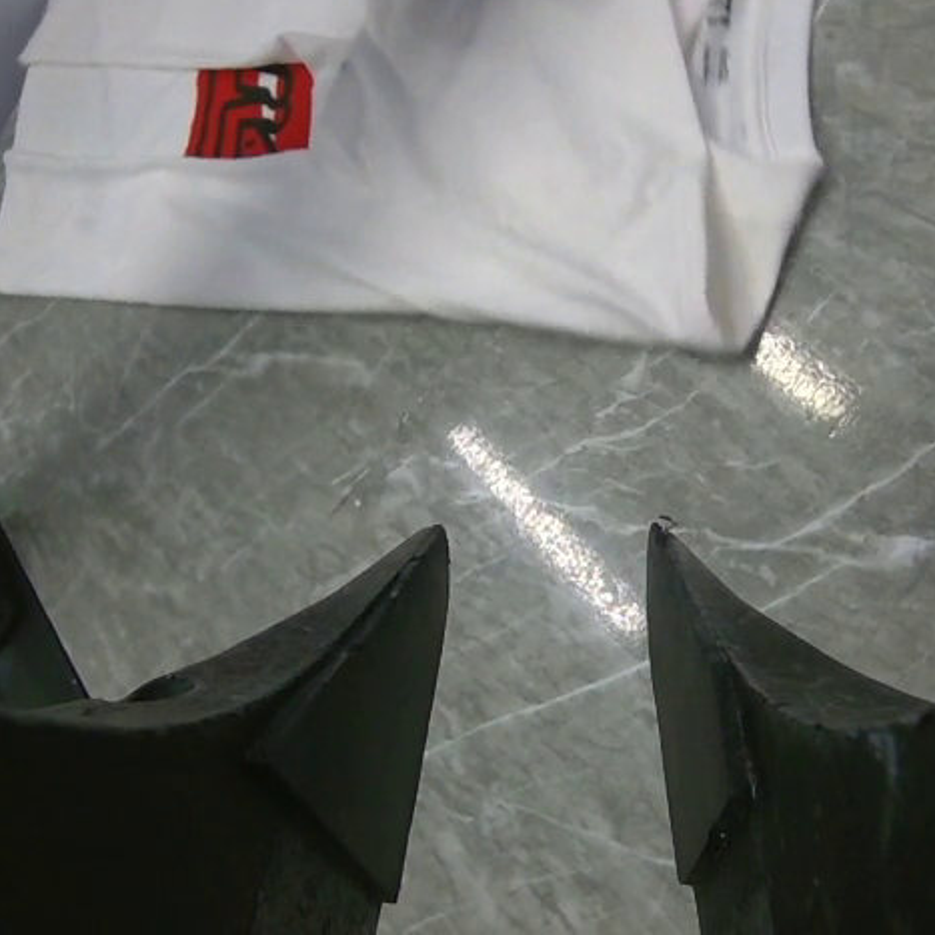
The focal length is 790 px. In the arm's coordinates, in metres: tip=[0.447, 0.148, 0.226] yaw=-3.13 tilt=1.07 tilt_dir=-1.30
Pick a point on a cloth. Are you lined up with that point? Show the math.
Cloth: pixel (567, 153)
Going straight down, the gripper lands at: (781, 554)
Gap right in the image ≈ -0.098 m
Gap up in the image ≈ 0.203 m
Image right, in the arm's axes = (cos(yaw), sin(yaw)) = (cos(-3.13), sin(-3.13)) = (-1.000, -0.012)
Image up, in the arm's axes = (-sin(yaw), cos(yaw)) = (0.012, -1.000)
Move = gap right × image right + gap up × image up = -0.098 × (-1.000, -0.012) + 0.203 × (0.012, -1.000) = (0.100, -0.202) m
Goal = tip + move = (0.447, 0.148) + (0.100, -0.202) = (0.547, -0.054) m
Length of the move = √(0.100² + (-0.202)²) = 0.225 m
Lined up (within 0.02 m)? 0.225 ≥ 0.02, so no
